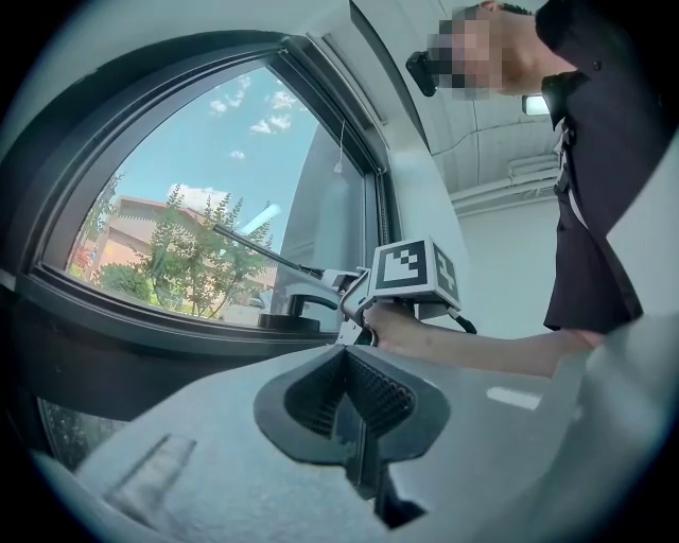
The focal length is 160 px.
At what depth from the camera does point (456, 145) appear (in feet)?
4.039

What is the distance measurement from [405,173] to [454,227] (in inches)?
15.71

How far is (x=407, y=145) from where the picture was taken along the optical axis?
2.498 feet

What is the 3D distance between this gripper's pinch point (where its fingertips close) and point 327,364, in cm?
3.1

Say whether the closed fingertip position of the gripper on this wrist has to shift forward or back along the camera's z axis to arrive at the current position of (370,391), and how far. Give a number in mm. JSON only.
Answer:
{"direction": "back", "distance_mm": 34}

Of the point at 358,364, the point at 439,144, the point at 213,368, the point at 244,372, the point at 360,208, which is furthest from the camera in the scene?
the point at 439,144

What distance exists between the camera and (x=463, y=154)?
1346mm

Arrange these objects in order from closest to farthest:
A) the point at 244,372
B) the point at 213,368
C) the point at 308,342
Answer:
the point at 244,372
the point at 213,368
the point at 308,342

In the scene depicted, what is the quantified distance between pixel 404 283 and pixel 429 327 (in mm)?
56

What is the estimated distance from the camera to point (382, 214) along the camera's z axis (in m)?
0.625

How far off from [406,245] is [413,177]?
71.9 centimetres

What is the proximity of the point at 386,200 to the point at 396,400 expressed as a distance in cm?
73.2

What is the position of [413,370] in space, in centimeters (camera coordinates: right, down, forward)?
(3.7, 5.3, 7.0)

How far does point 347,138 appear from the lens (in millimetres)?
558

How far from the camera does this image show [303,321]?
25.3 centimetres

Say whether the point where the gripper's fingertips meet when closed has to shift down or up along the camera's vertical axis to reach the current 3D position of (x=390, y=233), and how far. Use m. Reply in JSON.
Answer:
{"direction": "up", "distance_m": 0.188}

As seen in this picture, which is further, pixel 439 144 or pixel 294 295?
pixel 439 144

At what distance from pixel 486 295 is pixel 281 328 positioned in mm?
2138

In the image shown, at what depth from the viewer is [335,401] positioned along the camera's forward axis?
0.088 metres

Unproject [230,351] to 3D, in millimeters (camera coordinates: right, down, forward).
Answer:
(-112, 85, 132)

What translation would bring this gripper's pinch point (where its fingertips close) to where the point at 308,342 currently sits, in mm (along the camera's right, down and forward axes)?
(-56, 55, 107)

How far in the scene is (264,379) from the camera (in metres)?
0.062

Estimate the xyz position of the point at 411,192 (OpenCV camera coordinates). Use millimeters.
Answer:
(319, -344, 662)

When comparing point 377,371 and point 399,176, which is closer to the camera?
point 377,371

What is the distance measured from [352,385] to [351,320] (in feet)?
0.320

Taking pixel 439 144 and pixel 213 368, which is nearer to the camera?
pixel 213 368

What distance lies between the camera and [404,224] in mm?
634
